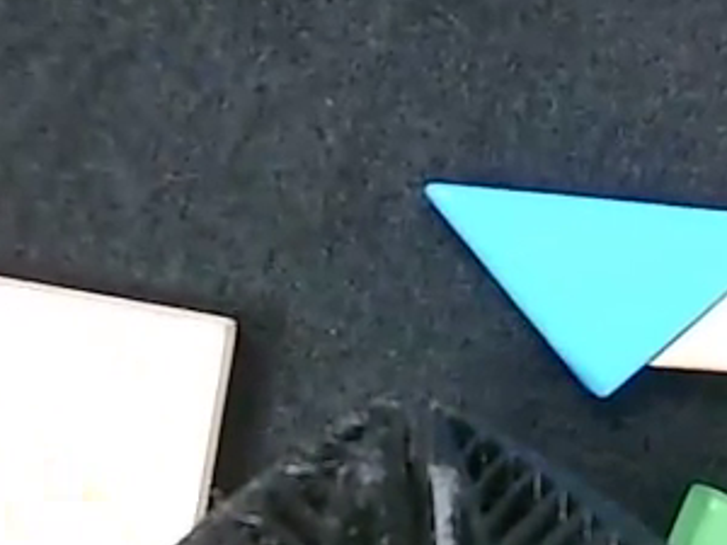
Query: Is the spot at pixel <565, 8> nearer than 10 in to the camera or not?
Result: yes
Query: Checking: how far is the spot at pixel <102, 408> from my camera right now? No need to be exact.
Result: I'd say 6 in.
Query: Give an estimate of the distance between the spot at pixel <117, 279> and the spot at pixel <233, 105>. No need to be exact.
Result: Approximately 1 in.
